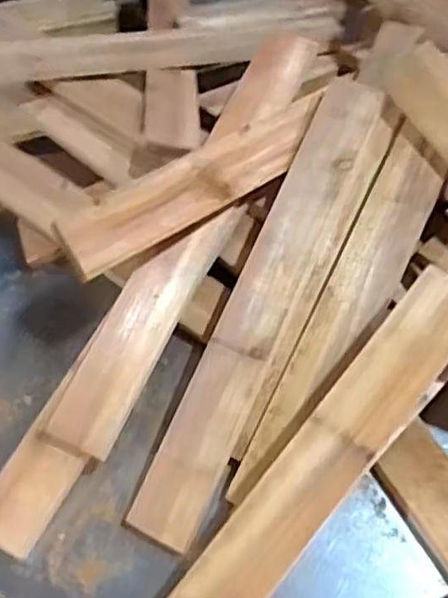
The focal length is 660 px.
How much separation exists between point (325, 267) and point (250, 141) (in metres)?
0.15

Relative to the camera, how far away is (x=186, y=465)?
58.3 centimetres

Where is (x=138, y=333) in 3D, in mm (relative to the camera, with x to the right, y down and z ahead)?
(-82, 33, 621)

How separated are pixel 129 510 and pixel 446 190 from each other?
0.44 meters

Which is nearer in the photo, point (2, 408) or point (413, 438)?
point (413, 438)

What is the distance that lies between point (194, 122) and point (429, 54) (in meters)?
0.26

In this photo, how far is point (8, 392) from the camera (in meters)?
0.68

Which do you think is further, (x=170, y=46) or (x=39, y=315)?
(x=170, y=46)

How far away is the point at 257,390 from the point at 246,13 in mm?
546

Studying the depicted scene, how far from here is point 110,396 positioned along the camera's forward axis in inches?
23.70

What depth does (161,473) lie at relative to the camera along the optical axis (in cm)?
58.6

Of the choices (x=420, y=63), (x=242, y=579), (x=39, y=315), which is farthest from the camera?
(x=39, y=315)

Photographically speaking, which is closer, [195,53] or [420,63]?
[420,63]

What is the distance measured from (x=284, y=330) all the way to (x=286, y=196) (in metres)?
0.14

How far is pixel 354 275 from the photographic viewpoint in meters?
0.63

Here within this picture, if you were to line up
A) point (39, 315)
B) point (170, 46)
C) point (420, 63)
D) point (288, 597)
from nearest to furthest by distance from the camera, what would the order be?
point (288, 597)
point (420, 63)
point (39, 315)
point (170, 46)

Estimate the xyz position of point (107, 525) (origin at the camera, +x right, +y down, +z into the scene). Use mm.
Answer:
(-106, 207, 594)

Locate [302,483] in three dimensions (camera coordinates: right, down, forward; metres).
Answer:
(0.061, 0.145, 0.512)

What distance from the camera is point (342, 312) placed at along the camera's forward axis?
0.62m

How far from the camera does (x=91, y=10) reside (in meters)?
1.28

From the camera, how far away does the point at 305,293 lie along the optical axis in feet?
2.09

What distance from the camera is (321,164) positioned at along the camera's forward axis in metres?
0.66

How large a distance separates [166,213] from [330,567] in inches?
13.71
